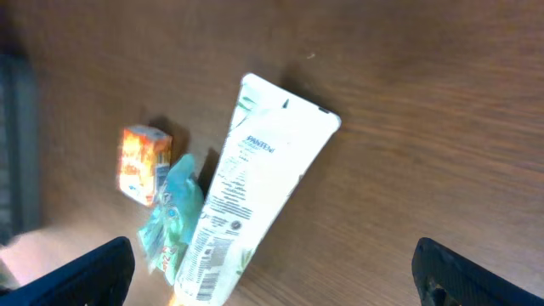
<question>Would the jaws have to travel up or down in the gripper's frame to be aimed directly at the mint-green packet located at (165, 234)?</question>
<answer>Down.</answer>
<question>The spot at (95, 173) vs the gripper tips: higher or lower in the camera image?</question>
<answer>Higher.</answer>
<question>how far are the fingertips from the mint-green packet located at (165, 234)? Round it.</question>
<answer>Around 7 in.</answer>
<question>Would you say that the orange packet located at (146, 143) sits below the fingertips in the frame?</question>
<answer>No.</answer>
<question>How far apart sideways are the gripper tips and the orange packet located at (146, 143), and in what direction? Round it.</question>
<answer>5 in to the left.</answer>
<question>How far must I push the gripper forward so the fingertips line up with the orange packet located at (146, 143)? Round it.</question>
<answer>Around 7 in.</answer>
